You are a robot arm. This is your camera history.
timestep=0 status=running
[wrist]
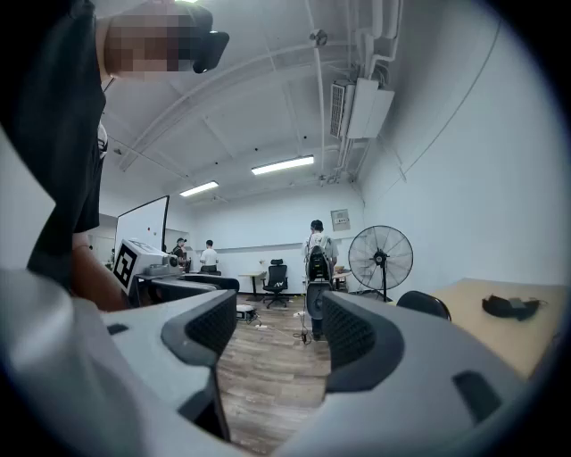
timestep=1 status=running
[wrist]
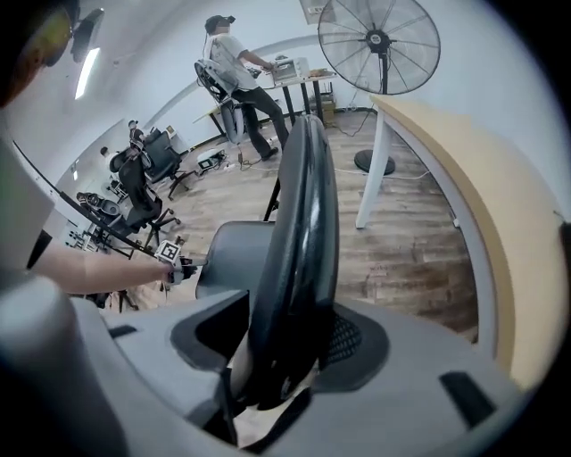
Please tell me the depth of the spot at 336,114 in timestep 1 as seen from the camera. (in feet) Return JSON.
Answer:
{"estimate_ft": 6.5}
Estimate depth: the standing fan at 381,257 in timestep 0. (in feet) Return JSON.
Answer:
{"estimate_ft": 4.4}
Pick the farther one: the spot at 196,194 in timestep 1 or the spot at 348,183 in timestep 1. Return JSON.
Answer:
{"estimate": "spot at 196,194 in timestep 1"}
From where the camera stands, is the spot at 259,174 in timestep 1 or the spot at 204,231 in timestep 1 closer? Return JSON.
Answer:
{"estimate": "spot at 204,231 in timestep 1"}
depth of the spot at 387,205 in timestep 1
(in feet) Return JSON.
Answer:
{"estimate_ft": 2.8}
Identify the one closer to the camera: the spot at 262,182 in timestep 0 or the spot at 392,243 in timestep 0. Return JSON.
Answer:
{"estimate": "spot at 392,243 in timestep 0"}
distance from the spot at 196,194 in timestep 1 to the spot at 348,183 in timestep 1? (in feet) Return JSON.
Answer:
{"estimate_ft": 6.2}
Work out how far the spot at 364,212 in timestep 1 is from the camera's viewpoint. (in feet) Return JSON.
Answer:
{"estimate_ft": 2.3}
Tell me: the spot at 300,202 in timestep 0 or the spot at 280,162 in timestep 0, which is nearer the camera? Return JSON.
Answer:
{"estimate": "spot at 280,162 in timestep 0"}
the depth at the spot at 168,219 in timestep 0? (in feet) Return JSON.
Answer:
{"estimate_ft": 11.6}
